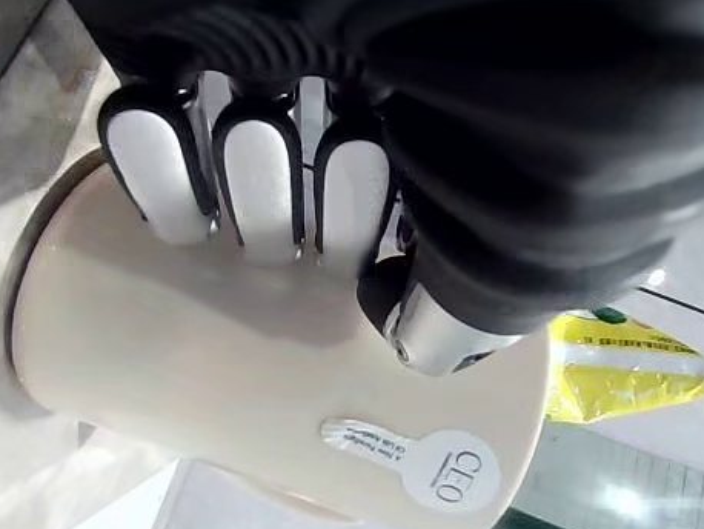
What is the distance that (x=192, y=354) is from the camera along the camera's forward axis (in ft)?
0.432

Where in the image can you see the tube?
[620,365]

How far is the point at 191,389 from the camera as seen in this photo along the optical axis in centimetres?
13.3

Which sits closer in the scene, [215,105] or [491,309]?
[491,309]

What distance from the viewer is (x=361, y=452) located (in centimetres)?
13.1

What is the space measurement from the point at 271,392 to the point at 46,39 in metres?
0.110

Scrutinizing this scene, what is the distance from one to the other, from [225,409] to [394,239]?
0.231ft

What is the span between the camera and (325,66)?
0.251 feet

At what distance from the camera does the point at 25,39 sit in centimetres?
10.5

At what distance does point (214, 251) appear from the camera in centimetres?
13.3

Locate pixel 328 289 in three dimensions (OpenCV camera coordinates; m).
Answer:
(-0.007, 0.008, 0.135)

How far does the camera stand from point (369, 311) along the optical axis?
0.372ft

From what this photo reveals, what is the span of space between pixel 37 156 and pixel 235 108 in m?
0.074

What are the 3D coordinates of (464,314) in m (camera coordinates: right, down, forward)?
(0.020, 0.009, 0.081)

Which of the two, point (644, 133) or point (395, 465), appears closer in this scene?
point (644, 133)

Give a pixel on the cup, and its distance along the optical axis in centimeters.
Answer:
[260, 365], 13.0 centimeters

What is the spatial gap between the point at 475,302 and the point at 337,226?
40 millimetres

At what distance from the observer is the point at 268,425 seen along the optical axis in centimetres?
13.2

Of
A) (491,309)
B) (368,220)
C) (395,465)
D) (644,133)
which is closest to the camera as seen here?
(644,133)
